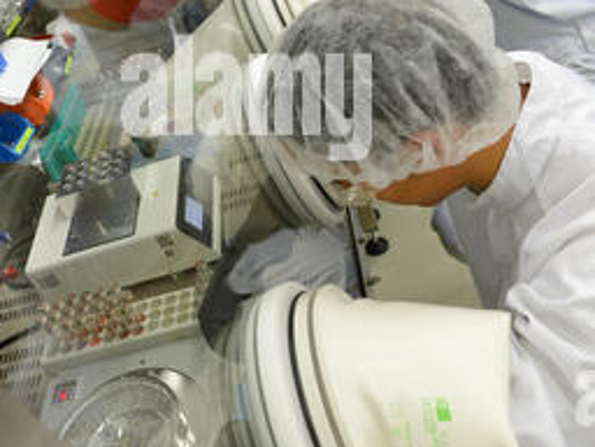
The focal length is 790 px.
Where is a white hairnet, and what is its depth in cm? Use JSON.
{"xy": [400, 89], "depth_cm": 82.0}
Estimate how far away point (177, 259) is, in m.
1.06
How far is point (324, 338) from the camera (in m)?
0.73
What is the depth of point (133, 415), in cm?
93.8
